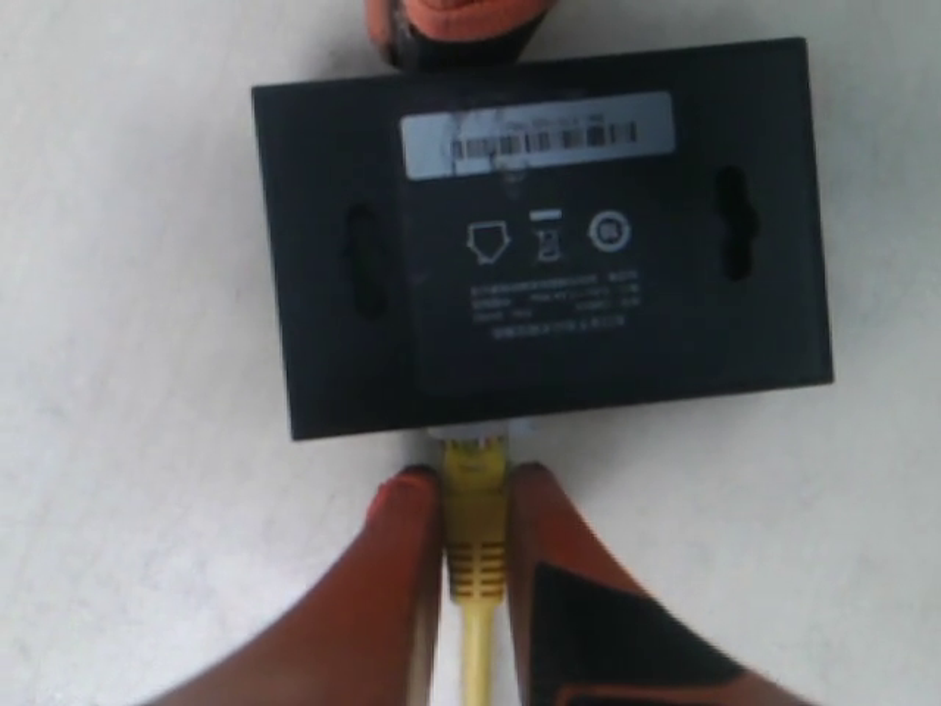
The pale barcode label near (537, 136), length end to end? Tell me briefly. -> Somewhere around 3.6 cm.
